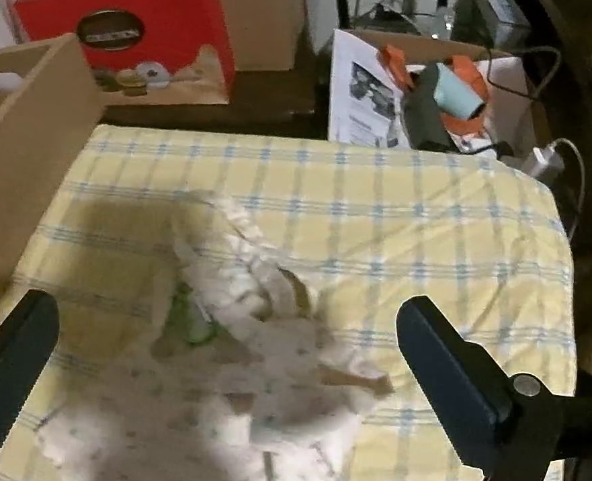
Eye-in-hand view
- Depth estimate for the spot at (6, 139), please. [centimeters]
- 22.9 cm
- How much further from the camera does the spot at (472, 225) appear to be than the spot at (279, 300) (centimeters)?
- 4.2 cm
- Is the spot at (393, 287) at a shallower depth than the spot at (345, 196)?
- yes
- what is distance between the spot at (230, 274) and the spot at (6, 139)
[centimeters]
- 18.4 cm
